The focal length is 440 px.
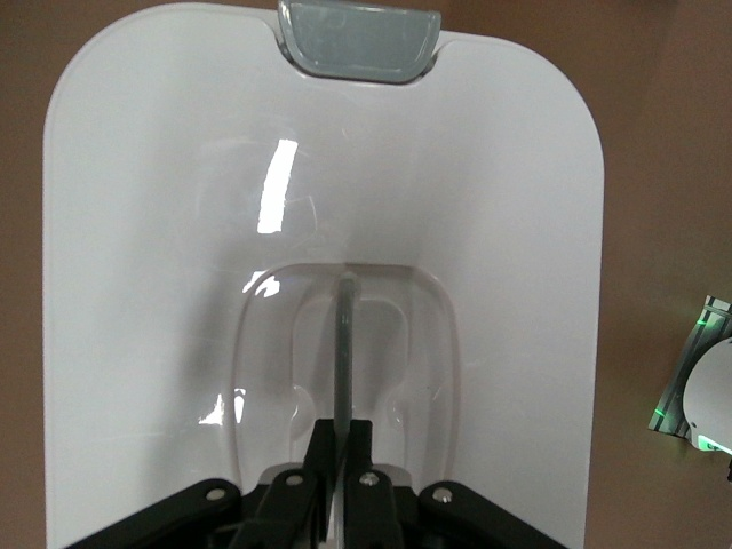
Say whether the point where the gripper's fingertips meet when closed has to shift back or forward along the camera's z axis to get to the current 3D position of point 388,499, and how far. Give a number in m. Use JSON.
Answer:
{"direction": "back", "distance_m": 0.056}

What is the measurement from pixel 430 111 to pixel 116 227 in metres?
0.129

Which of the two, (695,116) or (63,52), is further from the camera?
(695,116)

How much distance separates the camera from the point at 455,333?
0.198 m

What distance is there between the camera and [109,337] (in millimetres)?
170

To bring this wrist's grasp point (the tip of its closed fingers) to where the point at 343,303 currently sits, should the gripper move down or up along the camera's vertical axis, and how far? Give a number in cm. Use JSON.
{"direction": "up", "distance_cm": 5.3}

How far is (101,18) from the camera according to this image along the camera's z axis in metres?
0.340

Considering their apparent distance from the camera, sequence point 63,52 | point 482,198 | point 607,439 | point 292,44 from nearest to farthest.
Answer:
point 292,44 < point 482,198 < point 63,52 < point 607,439

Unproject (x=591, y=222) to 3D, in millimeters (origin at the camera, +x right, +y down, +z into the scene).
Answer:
(93, -24, 184)

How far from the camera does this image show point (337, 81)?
16.9 centimetres

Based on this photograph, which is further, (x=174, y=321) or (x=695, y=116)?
(x=695, y=116)

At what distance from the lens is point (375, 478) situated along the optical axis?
0.118m

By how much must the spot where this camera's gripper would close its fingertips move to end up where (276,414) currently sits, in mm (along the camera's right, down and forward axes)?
(-31, -3, 30)

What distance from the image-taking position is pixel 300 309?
192mm

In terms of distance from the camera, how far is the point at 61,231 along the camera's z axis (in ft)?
0.522

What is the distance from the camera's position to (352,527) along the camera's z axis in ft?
0.298

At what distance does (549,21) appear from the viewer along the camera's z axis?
0.426 meters

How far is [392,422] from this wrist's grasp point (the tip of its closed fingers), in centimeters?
4.5

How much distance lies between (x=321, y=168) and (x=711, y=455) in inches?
28.30

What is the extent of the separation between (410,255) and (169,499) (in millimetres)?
127

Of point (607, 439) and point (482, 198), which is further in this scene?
point (607, 439)

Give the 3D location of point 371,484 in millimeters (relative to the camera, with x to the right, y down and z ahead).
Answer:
(0, 54, 116)

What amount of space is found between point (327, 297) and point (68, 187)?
4.14 inches

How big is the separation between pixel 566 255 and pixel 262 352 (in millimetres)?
137

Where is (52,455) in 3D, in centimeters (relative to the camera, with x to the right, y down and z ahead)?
(-11.8, 6.6, 16.3)

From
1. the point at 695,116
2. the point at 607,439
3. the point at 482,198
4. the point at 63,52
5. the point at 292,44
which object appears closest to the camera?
the point at 292,44

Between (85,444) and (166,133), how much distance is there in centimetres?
12.3
